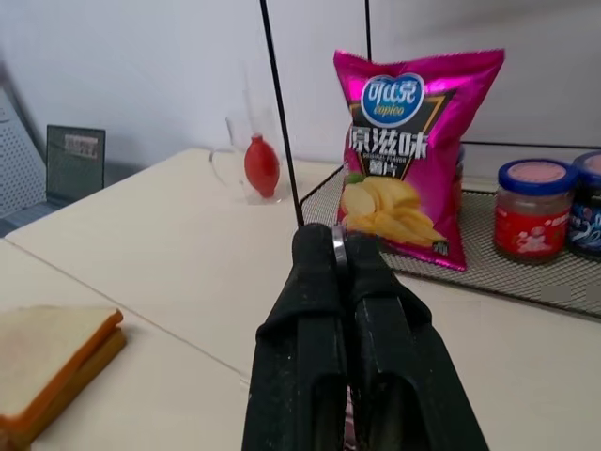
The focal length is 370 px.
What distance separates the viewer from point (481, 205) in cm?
42.1

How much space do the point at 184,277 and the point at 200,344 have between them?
0.109 meters

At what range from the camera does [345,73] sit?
1.077 ft

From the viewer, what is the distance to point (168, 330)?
0.340 meters

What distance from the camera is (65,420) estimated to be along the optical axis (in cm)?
27.2

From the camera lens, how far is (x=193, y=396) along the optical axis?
0.274m

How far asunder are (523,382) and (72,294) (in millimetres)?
441

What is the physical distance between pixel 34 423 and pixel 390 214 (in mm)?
312

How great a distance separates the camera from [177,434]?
0.249 m

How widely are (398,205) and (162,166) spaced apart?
57.5 cm

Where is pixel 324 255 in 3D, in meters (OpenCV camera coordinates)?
(0.006, 0.007, 0.083)

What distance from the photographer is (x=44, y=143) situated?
1.297 m

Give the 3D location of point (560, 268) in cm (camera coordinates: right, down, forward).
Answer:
(23.0, 3.7, 32.2)

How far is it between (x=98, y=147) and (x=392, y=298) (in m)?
1.029

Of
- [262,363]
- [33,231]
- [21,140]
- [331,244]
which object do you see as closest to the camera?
[262,363]

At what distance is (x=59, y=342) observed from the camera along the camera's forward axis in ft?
0.989

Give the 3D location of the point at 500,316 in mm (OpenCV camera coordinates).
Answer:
(161, 72, 292)

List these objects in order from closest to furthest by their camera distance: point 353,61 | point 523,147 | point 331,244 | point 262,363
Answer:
point 262,363
point 331,244
point 353,61
point 523,147

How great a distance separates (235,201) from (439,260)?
0.316 metres

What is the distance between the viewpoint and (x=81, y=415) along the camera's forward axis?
0.273m

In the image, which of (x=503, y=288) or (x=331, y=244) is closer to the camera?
(x=331, y=244)

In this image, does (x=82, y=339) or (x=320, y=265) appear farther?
(x=82, y=339)

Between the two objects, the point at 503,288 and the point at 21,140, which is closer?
the point at 503,288
